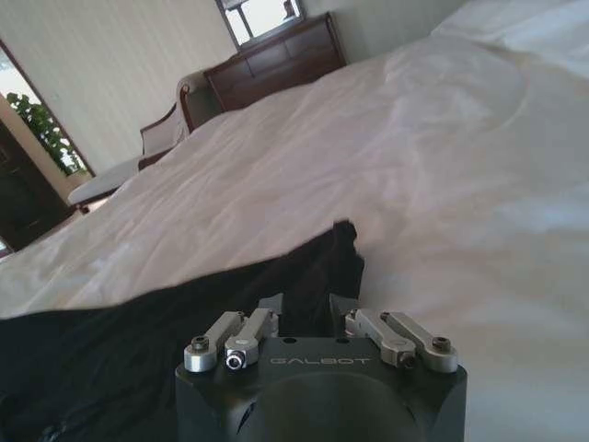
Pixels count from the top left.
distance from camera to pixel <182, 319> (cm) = 36.4
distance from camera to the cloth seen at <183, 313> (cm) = 37.2
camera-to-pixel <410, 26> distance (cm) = 303.0
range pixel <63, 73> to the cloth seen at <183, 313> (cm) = 436.7
